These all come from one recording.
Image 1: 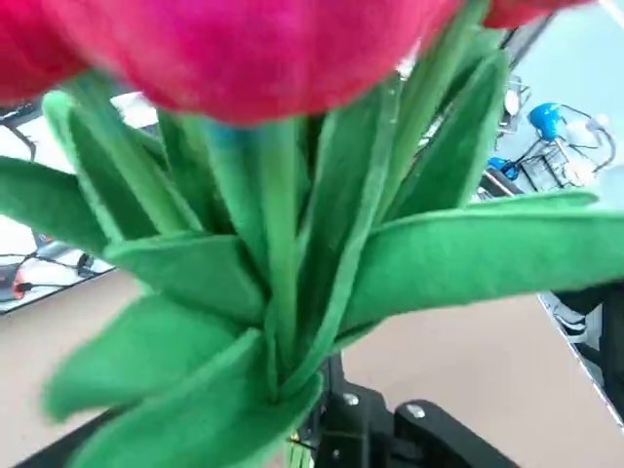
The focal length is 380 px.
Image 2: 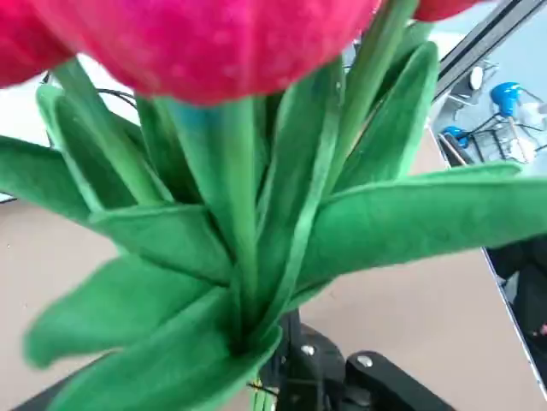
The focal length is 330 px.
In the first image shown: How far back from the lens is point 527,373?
Approximately 66.0 cm.
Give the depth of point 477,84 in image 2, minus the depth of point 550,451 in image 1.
92.4 cm.
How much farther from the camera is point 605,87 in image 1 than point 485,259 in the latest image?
98.9 cm.
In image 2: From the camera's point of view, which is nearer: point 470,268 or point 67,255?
Point 67,255.
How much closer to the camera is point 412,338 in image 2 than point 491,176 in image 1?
82.5 cm.
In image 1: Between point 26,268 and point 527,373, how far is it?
Approximately 88.6 cm.
